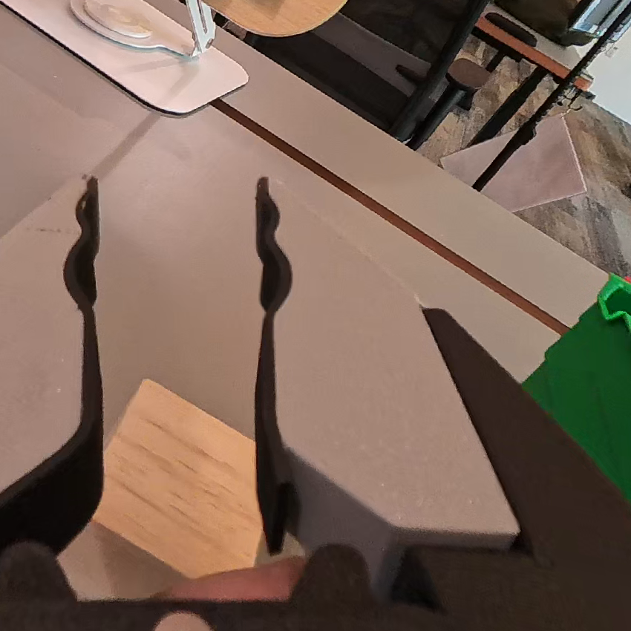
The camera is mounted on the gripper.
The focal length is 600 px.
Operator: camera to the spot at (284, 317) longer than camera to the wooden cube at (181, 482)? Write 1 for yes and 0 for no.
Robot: 0
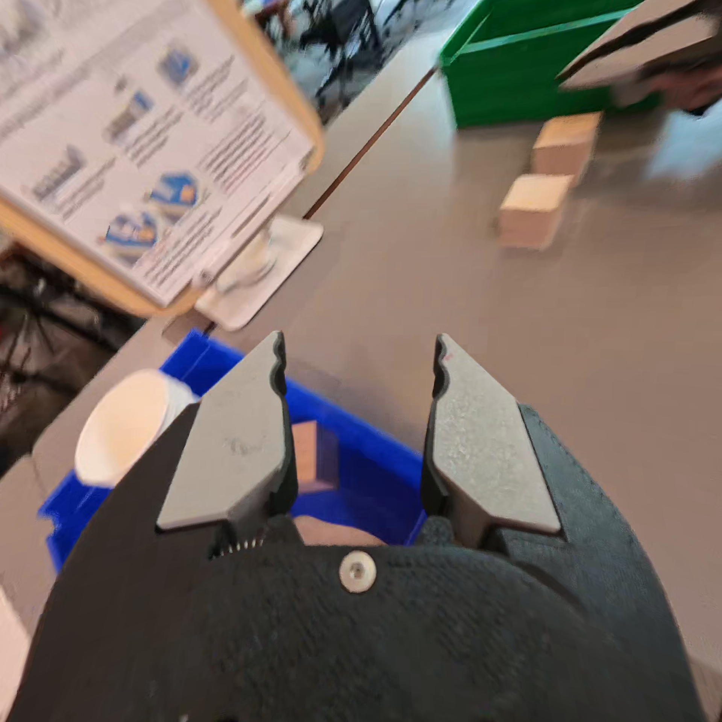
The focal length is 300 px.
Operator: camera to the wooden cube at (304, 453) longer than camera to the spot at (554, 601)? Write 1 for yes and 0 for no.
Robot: 1
